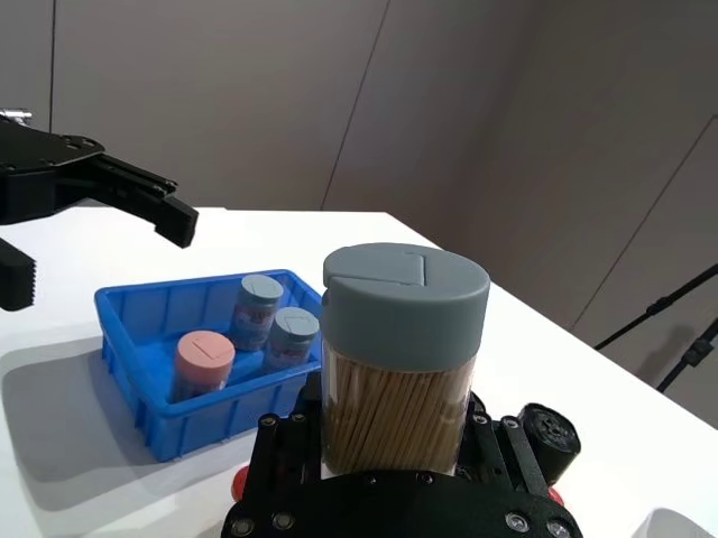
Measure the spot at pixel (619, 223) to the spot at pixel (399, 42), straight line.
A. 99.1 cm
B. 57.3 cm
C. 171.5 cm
C. 171.5 cm
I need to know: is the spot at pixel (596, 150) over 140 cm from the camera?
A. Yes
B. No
A. Yes
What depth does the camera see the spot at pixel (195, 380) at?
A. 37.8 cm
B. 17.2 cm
A. 37.8 cm
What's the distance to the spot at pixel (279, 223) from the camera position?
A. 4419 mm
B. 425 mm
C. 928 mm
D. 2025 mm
C. 928 mm
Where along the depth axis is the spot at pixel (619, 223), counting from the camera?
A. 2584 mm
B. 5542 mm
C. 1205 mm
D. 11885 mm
A. 2584 mm
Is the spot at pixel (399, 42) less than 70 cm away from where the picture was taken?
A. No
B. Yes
A. No
